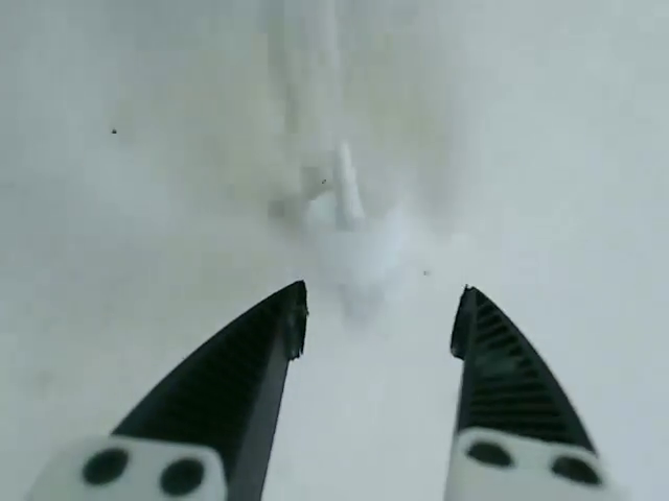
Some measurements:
1. Is the distance from the camera to point (590, 225) greater than the distance to point (275, 61)? Answer yes or no.
yes
2. Compare the depth of point (422, 452) and point (41, 90). Which is farther?
point (422, 452)
3. Guess how far point (67, 198) is from the lens. In centimetres, please. Round it.
15cm
